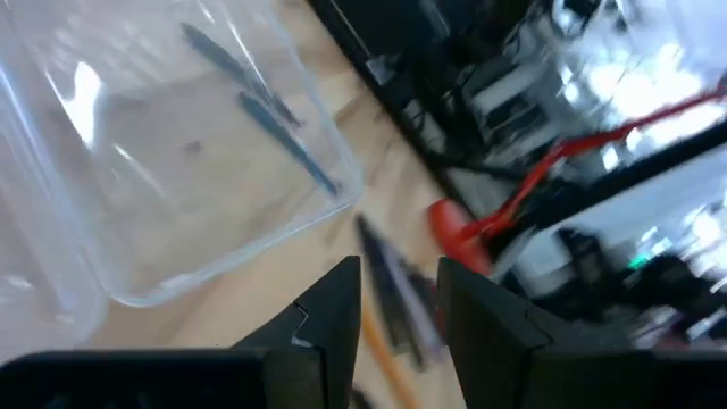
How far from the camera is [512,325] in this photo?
0.216ft

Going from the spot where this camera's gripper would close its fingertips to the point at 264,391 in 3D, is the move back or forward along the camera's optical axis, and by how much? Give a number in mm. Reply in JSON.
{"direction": "back", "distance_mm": 74}

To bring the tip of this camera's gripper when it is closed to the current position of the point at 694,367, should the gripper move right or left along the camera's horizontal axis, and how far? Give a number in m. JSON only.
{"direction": "right", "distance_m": 0.021}

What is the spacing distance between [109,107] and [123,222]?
7.3 centimetres

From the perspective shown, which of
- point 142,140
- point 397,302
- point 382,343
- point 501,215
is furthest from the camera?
point 501,215

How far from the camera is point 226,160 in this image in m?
0.27

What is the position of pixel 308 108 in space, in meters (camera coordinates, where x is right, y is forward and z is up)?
(-0.066, 0.414, 0.113)

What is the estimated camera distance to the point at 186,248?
0.21 meters

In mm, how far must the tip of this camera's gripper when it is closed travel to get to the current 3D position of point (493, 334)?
43

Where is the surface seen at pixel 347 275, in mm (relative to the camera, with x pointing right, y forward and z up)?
(-5, 91, -16)

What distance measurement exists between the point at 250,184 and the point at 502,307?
0.24 metres

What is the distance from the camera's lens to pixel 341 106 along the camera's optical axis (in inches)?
19.74

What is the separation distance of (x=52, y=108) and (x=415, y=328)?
33.2cm

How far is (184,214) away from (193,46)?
16.1 centimetres

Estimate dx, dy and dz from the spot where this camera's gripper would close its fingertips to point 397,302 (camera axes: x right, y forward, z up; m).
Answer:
(0.020, 0.260, -0.075)

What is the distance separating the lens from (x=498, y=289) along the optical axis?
0.08m

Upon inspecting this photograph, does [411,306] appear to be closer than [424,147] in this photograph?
Yes

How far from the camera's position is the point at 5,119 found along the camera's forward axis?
16.4cm

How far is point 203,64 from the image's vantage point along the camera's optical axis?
298 millimetres

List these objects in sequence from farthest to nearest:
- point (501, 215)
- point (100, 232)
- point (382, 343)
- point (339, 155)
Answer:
1. point (501, 215)
2. point (339, 155)
3. point (382, 343)
4. point (100, 232)

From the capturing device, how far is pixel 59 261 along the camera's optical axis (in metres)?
0.16

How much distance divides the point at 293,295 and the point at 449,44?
21.30 inches

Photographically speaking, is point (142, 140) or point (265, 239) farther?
point (265, 239)

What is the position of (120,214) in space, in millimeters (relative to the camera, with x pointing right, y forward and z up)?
(-126, 187, -3)

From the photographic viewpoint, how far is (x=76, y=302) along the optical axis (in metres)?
0.15

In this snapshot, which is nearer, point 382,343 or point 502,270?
point 382,343

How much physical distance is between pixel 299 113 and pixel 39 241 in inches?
10.86
